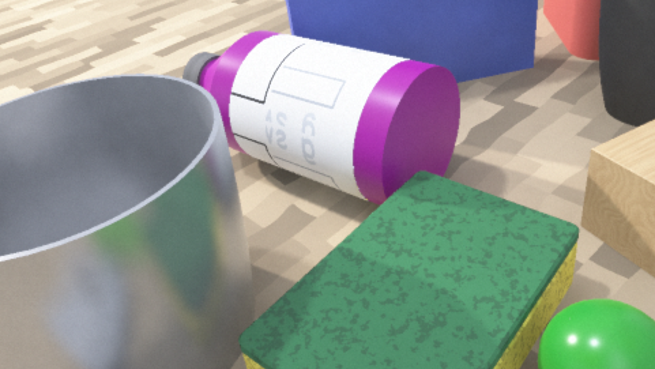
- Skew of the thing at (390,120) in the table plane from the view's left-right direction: 39°
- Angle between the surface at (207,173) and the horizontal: 90°
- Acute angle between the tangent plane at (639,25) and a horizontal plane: 88°
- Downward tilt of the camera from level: 36°
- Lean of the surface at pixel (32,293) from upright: 1°
